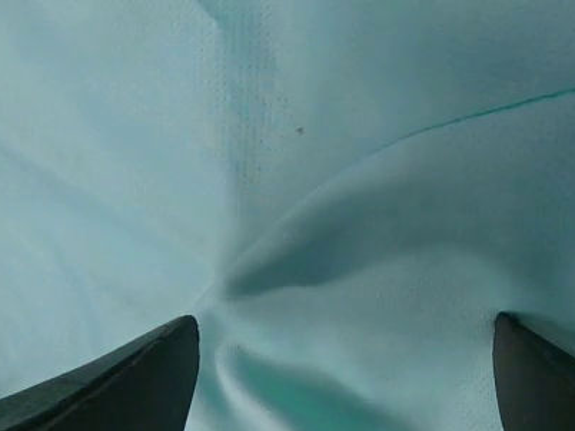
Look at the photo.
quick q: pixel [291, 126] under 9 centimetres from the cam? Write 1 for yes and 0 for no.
0
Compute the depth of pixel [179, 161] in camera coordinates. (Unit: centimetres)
16.4 centimetres.
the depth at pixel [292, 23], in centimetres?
12.8 centimetres.
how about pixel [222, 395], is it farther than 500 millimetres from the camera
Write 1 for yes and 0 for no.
0
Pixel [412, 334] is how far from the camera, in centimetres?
15.3 centimetres.
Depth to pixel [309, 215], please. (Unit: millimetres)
150 millimetres.
